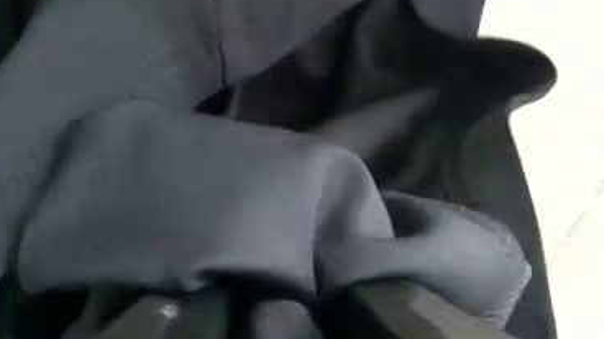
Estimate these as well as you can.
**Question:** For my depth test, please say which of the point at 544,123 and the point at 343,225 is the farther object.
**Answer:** the point at 544,123

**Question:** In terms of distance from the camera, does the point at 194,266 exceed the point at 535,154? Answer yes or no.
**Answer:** no

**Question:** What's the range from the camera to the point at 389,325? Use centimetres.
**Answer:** ~6.8 centimeters

